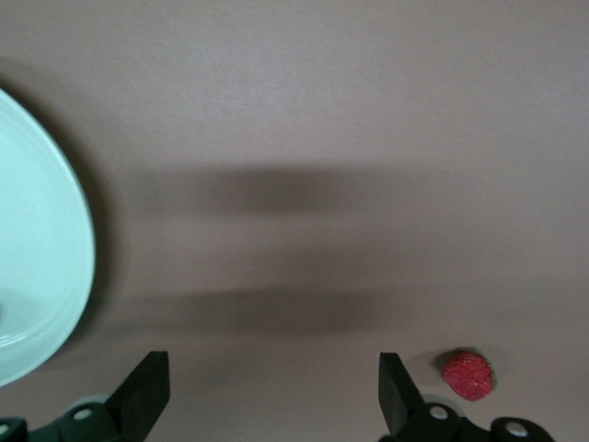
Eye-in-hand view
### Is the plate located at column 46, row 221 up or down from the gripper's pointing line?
Up.

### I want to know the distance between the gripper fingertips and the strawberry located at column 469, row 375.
153 millimetres.

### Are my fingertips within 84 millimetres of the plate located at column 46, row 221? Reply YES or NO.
NO.

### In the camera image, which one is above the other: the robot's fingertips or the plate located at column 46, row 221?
The plate located at column 46, row 221.

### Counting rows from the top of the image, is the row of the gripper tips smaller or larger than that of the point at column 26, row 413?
Smaller.

